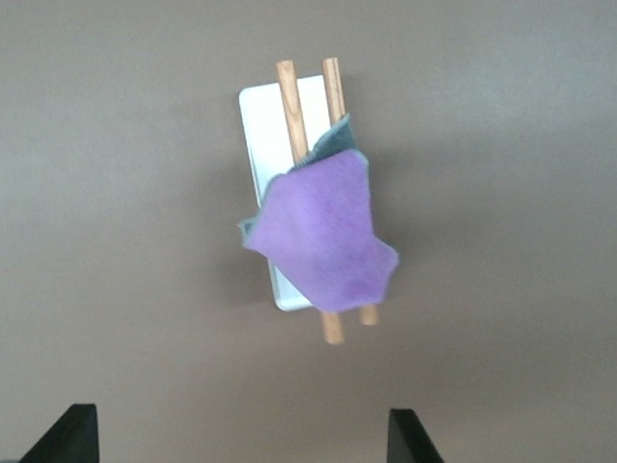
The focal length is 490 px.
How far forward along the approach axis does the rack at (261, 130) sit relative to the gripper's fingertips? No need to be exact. Close to 37 centimetres.
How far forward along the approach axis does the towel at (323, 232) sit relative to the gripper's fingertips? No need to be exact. Close to 26 centimetres.
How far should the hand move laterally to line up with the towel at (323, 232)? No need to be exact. 5 centimetres to the right or so.
